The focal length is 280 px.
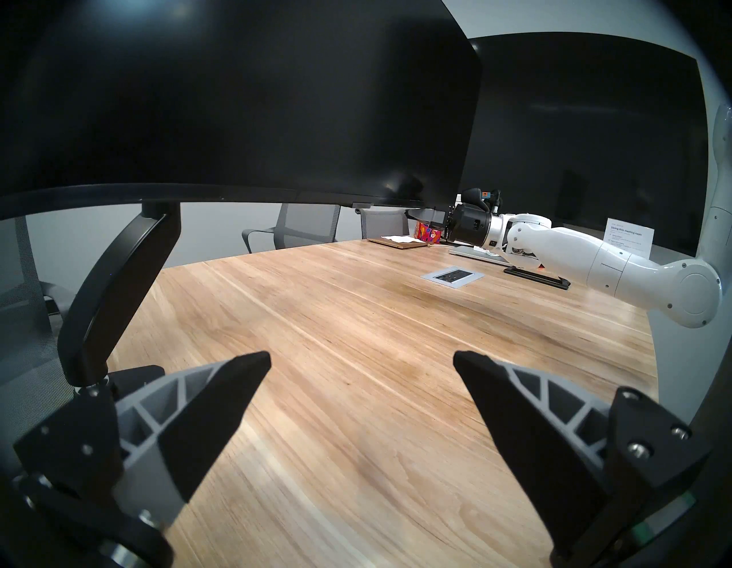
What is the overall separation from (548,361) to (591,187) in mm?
1162

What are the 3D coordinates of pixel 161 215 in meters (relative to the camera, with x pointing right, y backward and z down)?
(-0.236, -0.295, -0.078)

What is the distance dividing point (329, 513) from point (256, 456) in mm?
86

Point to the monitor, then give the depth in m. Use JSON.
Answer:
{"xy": [237, 98], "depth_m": 0.211}

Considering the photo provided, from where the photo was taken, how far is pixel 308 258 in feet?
2.998

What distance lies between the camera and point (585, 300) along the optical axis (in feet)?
2.554

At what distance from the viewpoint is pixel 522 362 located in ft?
1.420

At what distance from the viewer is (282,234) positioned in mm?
1836

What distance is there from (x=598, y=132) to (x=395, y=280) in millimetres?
1228

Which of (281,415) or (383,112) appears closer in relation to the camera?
(281,415)

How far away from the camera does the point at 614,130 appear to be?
100.6 centimetres

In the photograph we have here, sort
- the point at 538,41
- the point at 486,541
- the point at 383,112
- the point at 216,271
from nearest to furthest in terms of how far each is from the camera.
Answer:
the point at 486,541, the point at 383,112, the point at 216,271, the point at 538,41

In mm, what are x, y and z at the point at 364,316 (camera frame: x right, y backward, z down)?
(1, -545, 66)

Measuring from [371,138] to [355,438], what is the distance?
1.166ft

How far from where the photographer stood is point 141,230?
27.5 centimetres

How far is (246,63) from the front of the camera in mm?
204

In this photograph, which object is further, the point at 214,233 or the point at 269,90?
the point at 214,233

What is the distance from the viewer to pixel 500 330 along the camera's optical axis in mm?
541
